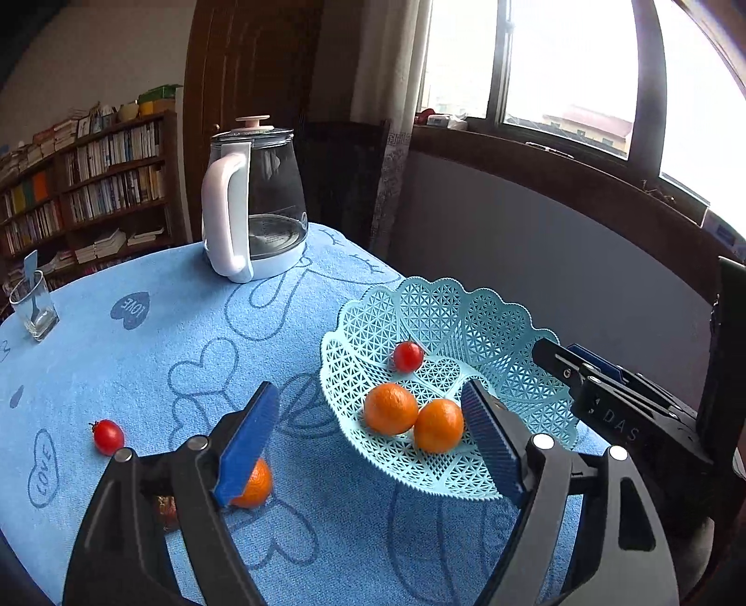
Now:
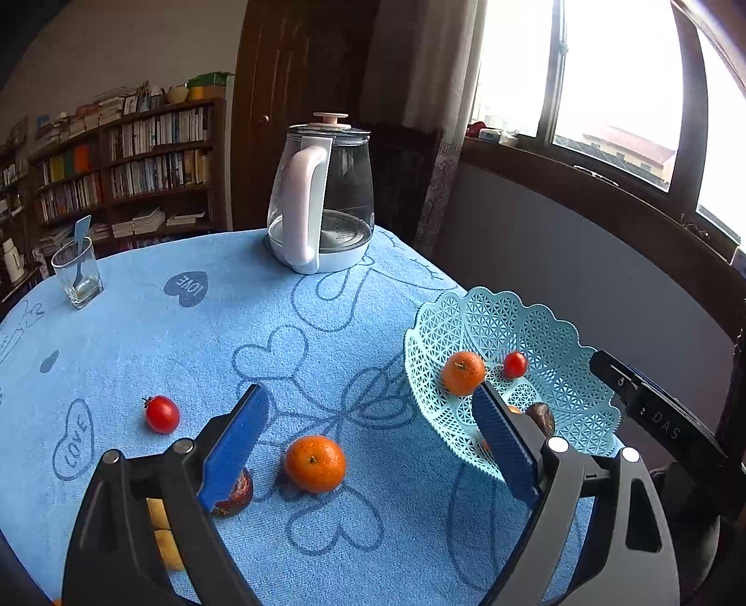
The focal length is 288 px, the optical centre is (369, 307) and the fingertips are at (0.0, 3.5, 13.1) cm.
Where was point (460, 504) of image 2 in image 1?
[401, 514]
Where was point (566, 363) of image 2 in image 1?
[520, 348]
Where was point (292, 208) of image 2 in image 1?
[212, 218]
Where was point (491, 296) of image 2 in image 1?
[428, 285]
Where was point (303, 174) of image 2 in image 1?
[218, 183]
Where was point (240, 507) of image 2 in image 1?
[177, 523]
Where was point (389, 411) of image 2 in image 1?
[319, 418]
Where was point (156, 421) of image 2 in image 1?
[104, 444]
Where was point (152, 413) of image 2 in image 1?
[99, 438]
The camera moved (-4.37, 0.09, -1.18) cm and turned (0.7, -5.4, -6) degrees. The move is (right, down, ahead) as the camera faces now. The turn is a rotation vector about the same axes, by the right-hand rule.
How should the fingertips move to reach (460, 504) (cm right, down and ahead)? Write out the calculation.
Match in image 1: (401, 514)
Lens distortion: too large to triangulate
Depth ~ 16.1 cm
Right of the camera ~ 6.5 cm
Down from the camera ~ 14.0 cm
From the fingertips = (right, down, depth) - fingertips = (6.5, 14.0, 16.1) - (0.0, 3.5, 13.1) = (6.5, 10.5, 3.0) cm
Would the fingertips close on that exact spot? no
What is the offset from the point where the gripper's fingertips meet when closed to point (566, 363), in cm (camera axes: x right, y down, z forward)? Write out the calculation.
Match in image 1: (520, 348)
Lens distortion: too large to triangulate
Depth ~ 24.9 cm
Right of the camera ~ 20.9 cm
Down from the camera ~ 6.0 cm
From the fingertips = (right, down, depth) - fingertips = (20.9, 6.0, 24.9) - (0.0, 3.5, 13.1) = (20.9, 2.5, 11.8) cm
Would the fingertips close on that exact spot? no
